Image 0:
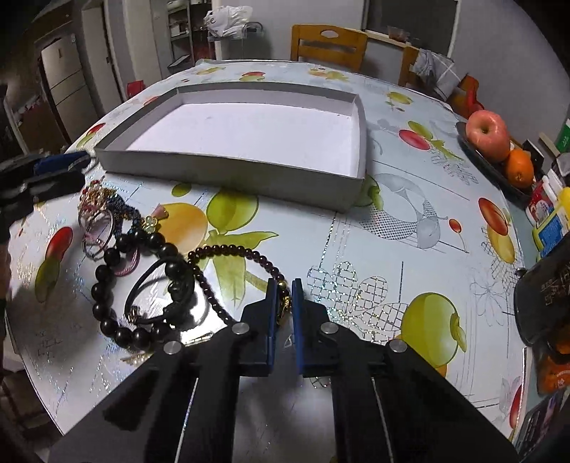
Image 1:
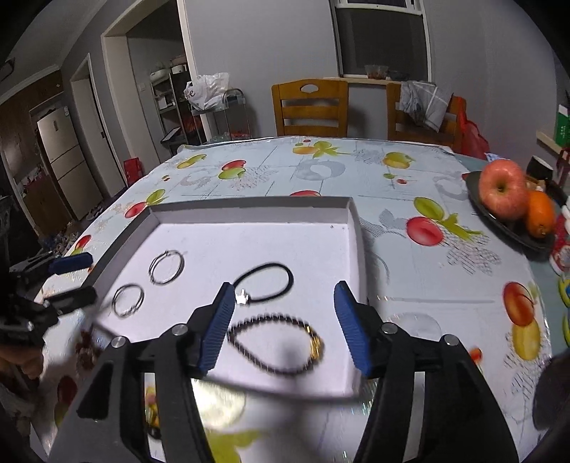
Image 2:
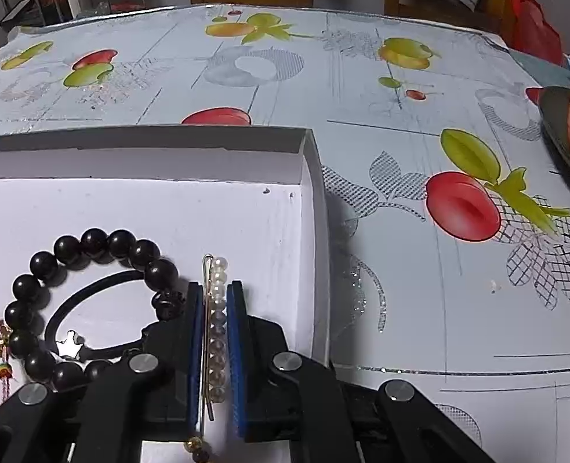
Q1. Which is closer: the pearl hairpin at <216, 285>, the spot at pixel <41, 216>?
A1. The pearl hairpin at <216, 285>

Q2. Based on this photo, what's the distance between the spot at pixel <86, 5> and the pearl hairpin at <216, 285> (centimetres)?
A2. 151.2 centimeters

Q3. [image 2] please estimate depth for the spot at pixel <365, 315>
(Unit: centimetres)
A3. 15.1 centimeters

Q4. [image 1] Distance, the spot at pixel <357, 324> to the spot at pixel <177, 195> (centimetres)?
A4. 39.9 centimeters

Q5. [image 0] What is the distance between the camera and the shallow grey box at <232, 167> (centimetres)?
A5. 15.5 centimeters

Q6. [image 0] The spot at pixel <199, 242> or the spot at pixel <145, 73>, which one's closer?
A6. The spot at pixel <199, 242>

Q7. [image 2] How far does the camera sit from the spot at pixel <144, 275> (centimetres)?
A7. 14.3 centimeters

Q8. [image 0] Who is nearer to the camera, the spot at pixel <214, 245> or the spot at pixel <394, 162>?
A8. The spot at pixel <214, 245>

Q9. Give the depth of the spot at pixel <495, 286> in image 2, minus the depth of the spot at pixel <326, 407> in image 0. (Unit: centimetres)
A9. 7.0 centimeters

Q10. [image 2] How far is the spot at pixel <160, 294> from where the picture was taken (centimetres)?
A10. 13.7 centimeters

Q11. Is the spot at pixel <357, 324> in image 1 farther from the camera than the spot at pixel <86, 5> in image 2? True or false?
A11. False

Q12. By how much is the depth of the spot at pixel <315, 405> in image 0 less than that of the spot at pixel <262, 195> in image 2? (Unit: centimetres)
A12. 9.6 centimeters

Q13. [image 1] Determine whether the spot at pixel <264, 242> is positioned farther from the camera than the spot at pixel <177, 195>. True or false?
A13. False

